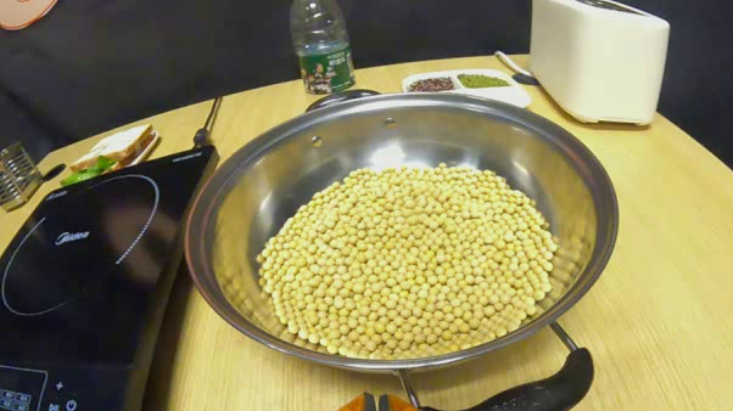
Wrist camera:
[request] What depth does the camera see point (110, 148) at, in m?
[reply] roughly 0.450 m
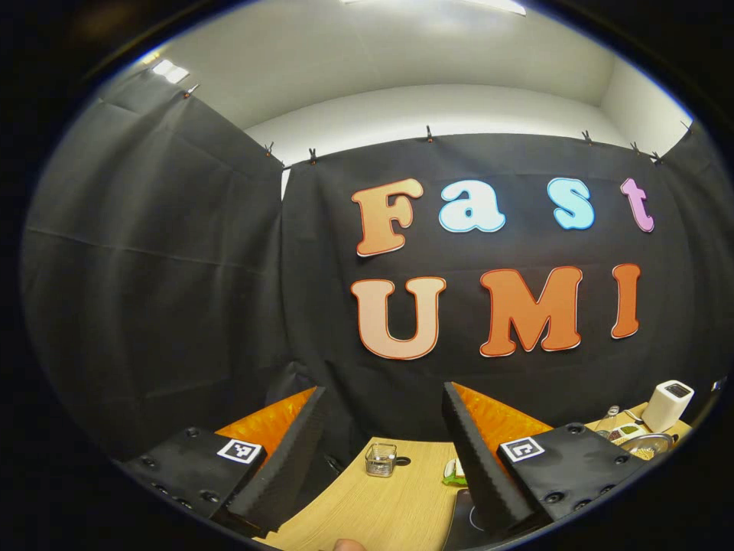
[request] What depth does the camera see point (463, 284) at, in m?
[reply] roughly 0.698 m
